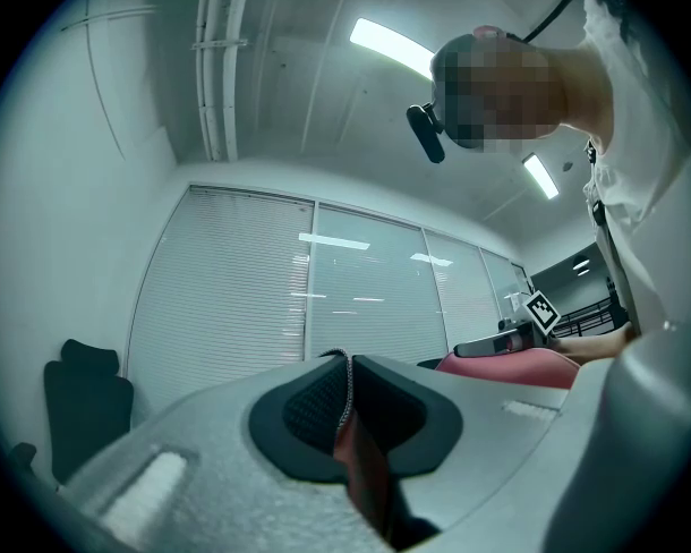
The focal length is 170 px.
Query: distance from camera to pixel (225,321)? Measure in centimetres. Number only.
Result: 81.0
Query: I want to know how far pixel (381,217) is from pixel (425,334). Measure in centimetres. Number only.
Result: 106.6
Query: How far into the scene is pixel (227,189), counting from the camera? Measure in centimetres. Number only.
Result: 108.7
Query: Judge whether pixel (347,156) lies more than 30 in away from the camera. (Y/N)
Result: Y.
